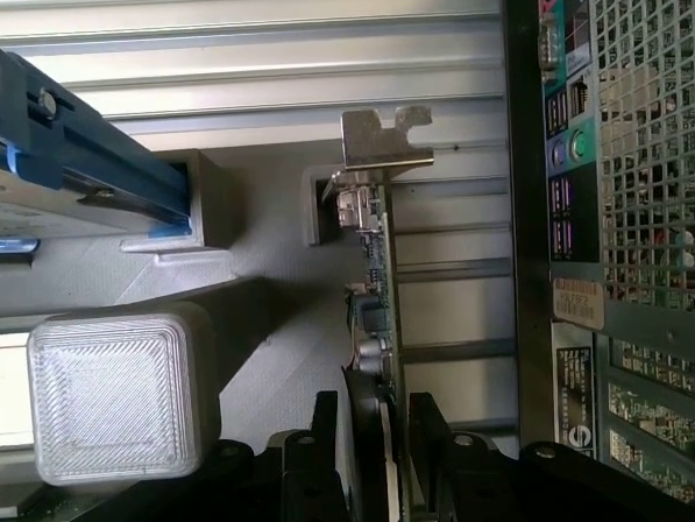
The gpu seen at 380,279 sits 14.7 centimeters from the camera.
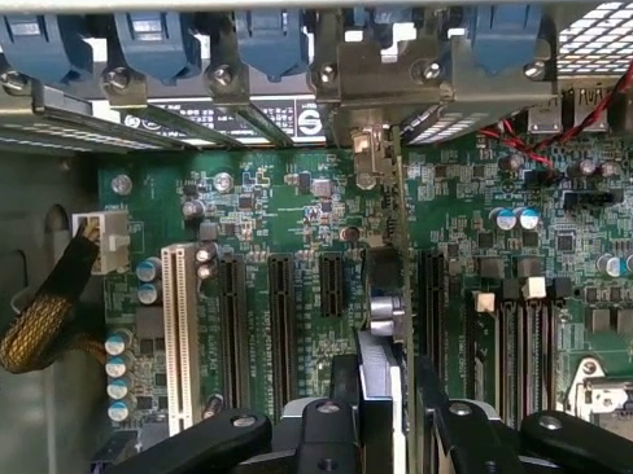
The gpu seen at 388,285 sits 14.7 centimeters from the camera.
